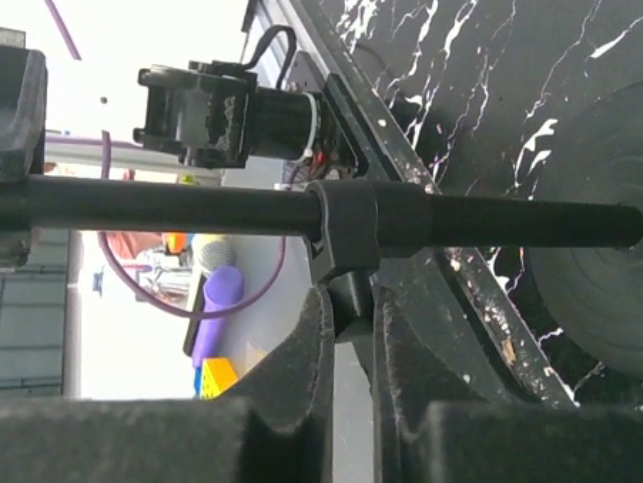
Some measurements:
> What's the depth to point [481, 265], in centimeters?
Approximately 31.1cm.
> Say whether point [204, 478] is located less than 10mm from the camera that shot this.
No
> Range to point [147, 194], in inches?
About 5.2in.
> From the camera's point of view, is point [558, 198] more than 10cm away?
Yes
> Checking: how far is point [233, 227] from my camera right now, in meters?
I'd say 0.141m.
